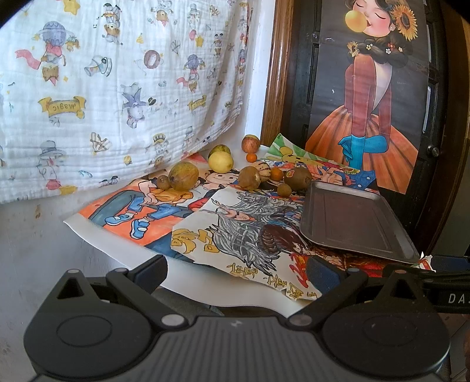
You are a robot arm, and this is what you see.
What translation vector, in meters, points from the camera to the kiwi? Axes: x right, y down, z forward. 0.130, -0.056, 0.450
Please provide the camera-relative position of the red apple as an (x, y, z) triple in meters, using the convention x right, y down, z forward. 0.049, -0.212, 0.750
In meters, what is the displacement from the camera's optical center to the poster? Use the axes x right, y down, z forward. 0.644, -0.501, 0.788
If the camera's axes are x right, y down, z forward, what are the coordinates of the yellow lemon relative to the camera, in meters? -0.036, -0.099, 0.500
